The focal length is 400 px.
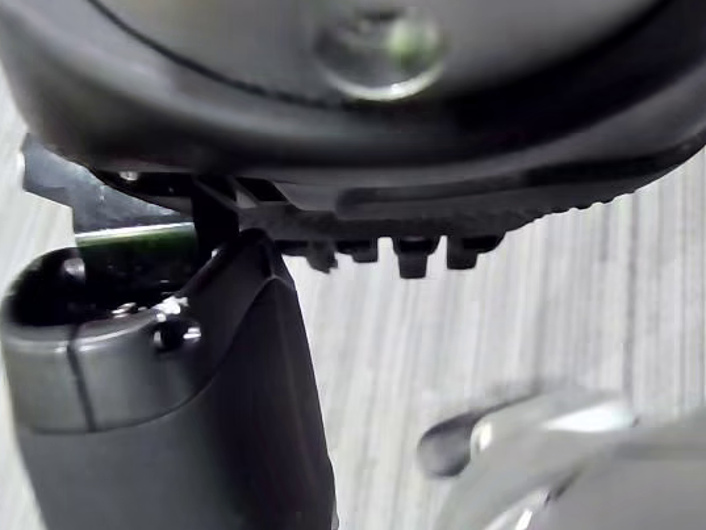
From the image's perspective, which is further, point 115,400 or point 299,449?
point 299,449

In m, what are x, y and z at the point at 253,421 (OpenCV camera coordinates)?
(-0.015, 0.024, 0.059)

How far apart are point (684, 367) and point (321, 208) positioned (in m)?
0.63

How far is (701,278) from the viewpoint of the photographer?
534 mm

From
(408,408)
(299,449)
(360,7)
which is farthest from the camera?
(408,408)

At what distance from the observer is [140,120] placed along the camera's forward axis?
1.97 inches

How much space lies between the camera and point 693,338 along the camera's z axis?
0.51 meters

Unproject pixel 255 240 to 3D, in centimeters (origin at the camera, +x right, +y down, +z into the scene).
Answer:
(-1.6, -0.4, 6.7)

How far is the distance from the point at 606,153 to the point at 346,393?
0.54 m

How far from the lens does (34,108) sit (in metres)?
0.05

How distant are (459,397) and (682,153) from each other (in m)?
0.51

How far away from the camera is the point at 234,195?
0.211ft

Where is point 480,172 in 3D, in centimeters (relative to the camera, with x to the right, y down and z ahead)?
(1.8, -1.3, 5.7)

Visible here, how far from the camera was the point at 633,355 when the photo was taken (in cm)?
51.6

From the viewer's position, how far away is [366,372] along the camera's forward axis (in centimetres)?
56.2

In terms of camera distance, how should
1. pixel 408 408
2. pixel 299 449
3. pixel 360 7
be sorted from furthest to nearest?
pixel 408 408, pixel 299 449, pixel 360 7

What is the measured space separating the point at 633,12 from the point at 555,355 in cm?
55.8

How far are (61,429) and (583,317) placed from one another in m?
0.60

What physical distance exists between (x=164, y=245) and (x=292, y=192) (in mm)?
21

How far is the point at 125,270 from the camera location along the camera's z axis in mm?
60

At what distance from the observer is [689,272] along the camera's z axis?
0.54 m

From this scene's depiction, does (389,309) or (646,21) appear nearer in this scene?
(646,21)

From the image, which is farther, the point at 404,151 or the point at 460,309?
the point at 460,309
